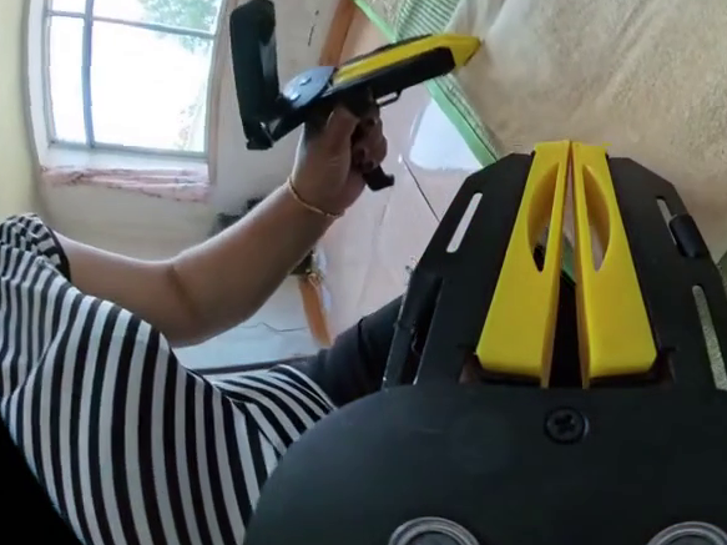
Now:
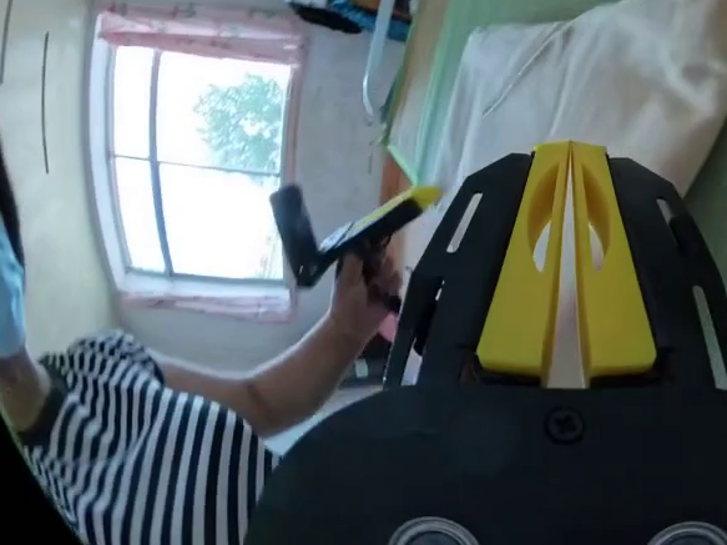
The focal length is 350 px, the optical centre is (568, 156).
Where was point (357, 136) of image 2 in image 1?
[304, 1]
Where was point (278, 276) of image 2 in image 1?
[199, 149]
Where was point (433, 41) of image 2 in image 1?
out of view
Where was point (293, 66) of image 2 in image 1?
out of view
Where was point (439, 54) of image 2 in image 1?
out of view
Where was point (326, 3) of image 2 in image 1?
out of view
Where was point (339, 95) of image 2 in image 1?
out of view
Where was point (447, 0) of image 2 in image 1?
out of view
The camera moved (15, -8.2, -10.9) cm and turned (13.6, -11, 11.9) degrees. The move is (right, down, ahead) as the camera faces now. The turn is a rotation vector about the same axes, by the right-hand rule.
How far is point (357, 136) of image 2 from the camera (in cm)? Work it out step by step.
Same point in image 1: (304, 1)
Lens distortion: too large to triangulate
Depth ≈ 391.0 cm
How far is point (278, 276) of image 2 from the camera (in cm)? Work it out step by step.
Same point in image 1: (199, 149)
Lens distortion: too large to triangulate
Depth ≈ 374.9 cm
